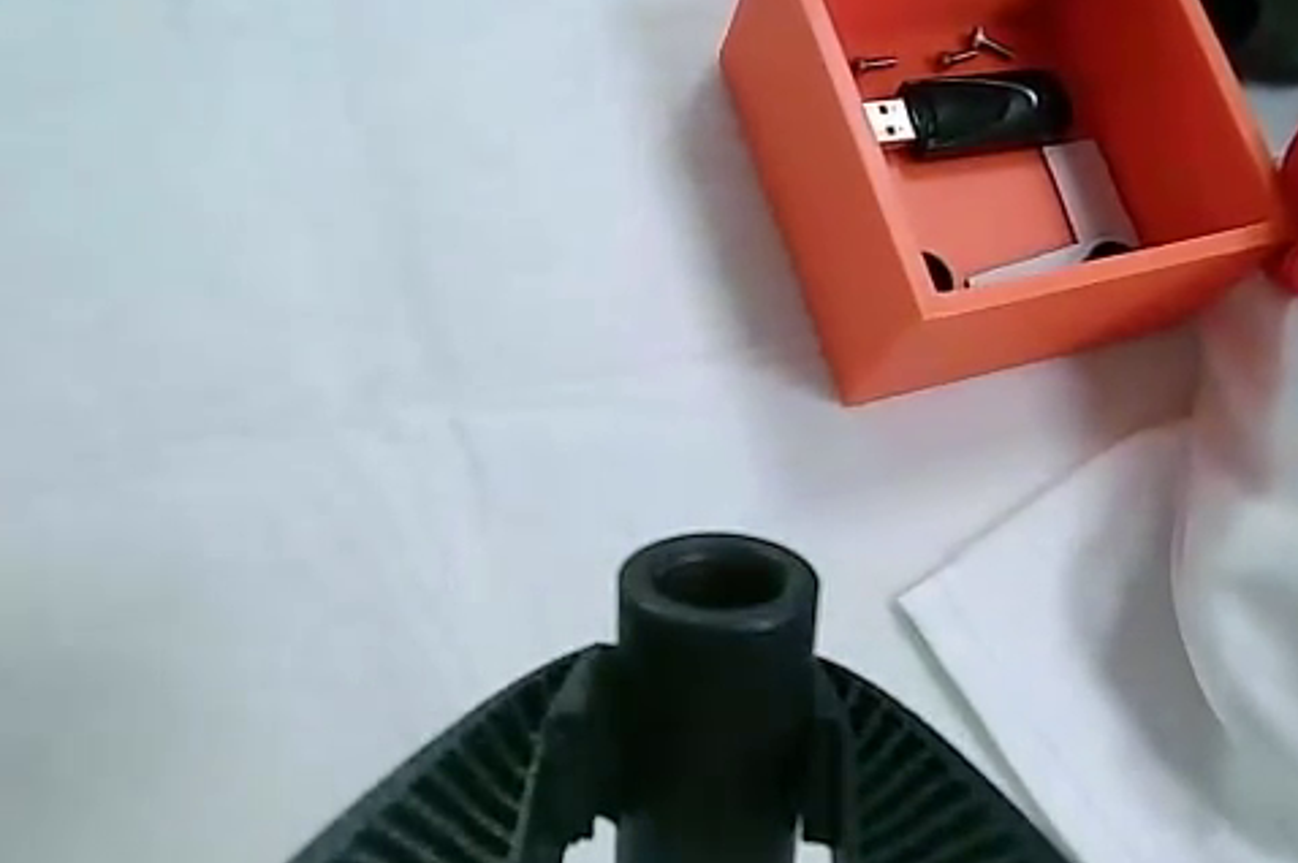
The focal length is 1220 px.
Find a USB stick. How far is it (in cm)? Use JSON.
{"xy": [973, 115], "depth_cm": 30.9}
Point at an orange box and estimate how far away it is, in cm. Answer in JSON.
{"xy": [995, 313], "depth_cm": 25.8}
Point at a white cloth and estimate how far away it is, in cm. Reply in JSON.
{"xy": [1188, 679], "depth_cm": 29.1}
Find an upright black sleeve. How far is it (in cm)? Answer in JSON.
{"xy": [712, 799], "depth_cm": 13.1}
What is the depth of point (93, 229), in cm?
26.4
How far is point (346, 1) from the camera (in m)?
0.294
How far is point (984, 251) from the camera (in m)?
0.311
